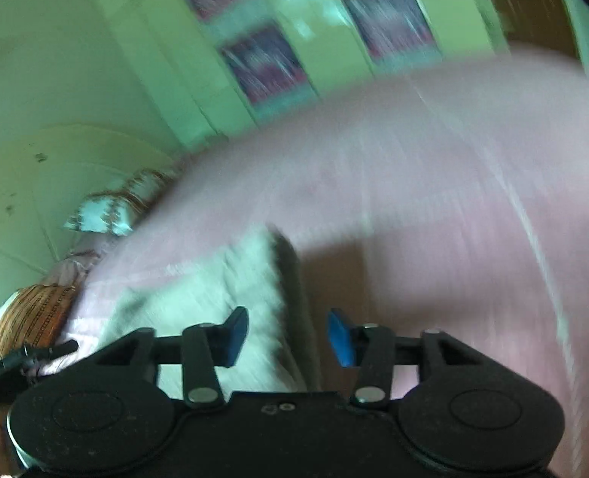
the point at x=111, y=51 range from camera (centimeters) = 132.4
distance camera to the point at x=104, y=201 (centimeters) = 83.3
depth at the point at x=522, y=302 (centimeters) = 14.0
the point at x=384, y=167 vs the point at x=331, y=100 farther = point at x=331, y=100
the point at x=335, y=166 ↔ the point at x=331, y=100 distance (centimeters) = 55.6
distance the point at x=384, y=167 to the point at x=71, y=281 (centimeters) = 80.6
